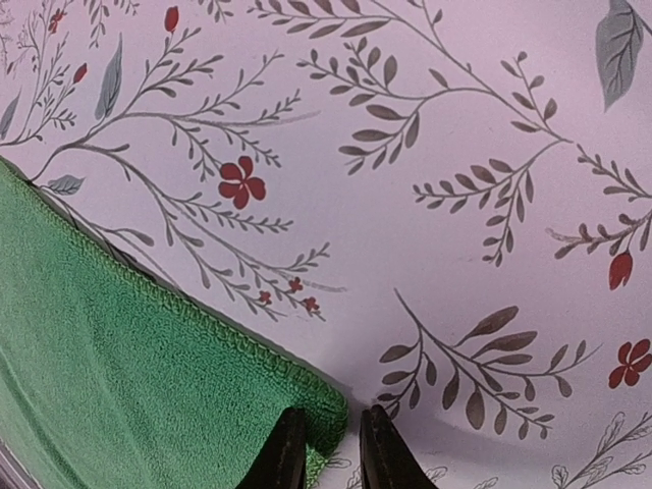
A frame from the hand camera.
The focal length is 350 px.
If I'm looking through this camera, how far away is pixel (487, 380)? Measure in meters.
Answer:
around 0.084 m
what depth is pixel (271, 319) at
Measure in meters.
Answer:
around 0.097 m
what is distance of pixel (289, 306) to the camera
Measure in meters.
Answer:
around 0.095 m
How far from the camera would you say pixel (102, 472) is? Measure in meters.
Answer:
around 0.146 m
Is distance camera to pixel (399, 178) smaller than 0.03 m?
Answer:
no
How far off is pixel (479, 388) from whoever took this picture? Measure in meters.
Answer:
around 0.085 m
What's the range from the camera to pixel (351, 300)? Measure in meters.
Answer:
around 0.090 m
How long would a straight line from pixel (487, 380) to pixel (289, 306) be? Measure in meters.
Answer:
around 0.059 m
